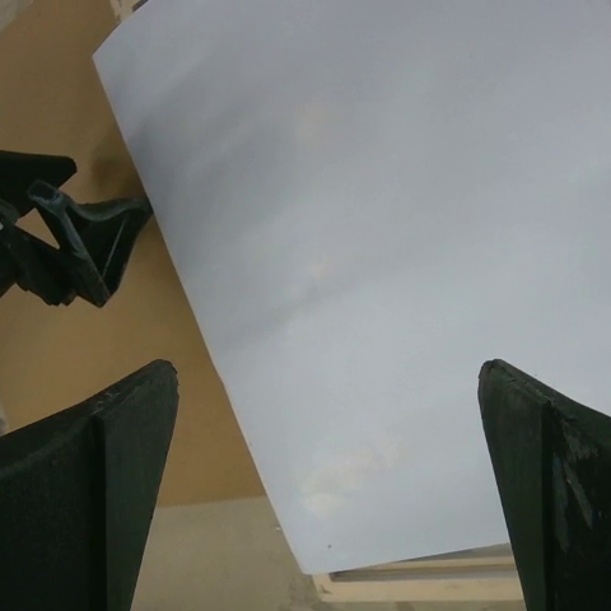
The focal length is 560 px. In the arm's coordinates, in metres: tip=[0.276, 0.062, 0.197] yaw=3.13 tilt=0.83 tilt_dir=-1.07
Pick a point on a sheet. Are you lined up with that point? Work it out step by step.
Sheet: at (404, 158)
Going straight down, the gripper lands at: (485, 284)
Error right in the picture: about -0.049 m
Error up in the picture: about 0.069 m
Picture right, in the arm's axes = (cos(yaw), sin(yaw)) = (cos(3.13), sin(3.13)) = (-1.000, 0.012)
Picture up, in the arm's axes = (-sin(yaw), cos(yaw)) = (-0.012, -1.000)
Move = error right * picture right + error up * picture up = -0.049 * (-1.000, 0.012) + 0.069 * (-0.012, -1.000) = (0.048, -0.070) m
Target = tip + move = (0.276, 0.062) + (0.048, -0.070) = (0.324, -0.008) m
Distance to move = sqrt(0.048^2 + (-0.070)^2) = 0.085 m
Lined up (within 0.02 m)? 0.085 >= 0.02, so no
